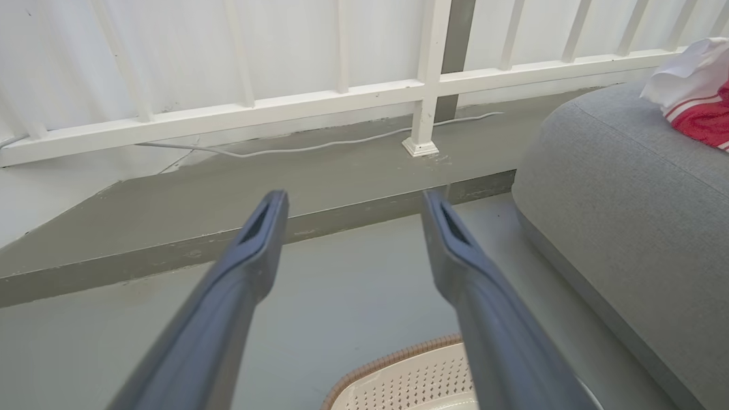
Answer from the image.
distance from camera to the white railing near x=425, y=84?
Estimated at 0.736 m.
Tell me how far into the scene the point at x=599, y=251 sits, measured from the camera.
I'd say 0.510 m.
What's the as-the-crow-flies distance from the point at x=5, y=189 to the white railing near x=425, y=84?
Close to 0.870 m.
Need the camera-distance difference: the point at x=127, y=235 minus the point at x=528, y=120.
About -0.373 m.
